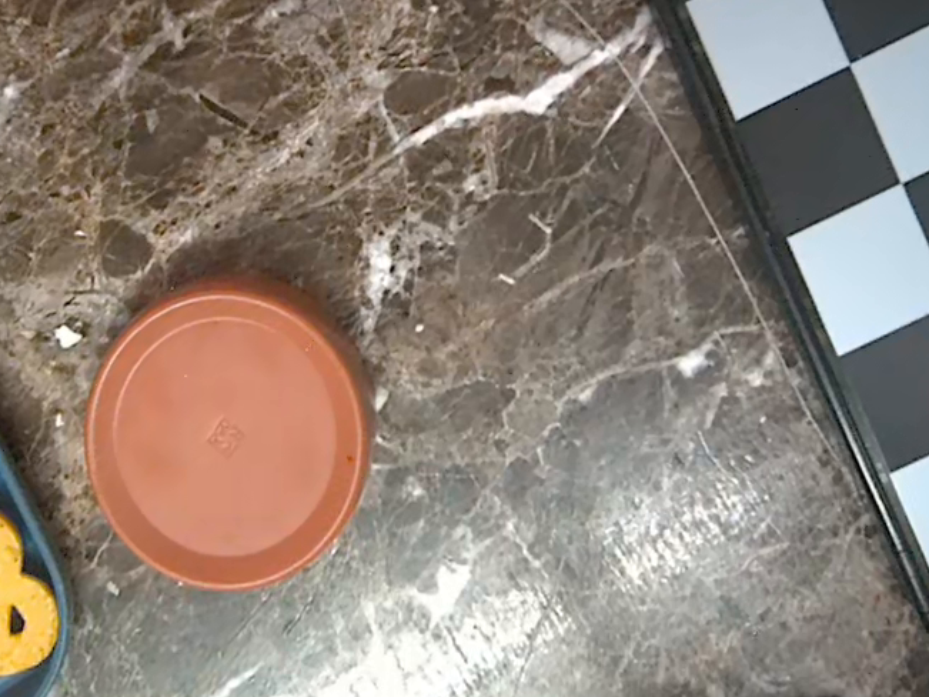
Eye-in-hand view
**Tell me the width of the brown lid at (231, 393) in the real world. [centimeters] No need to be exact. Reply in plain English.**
Something like 8 cm.

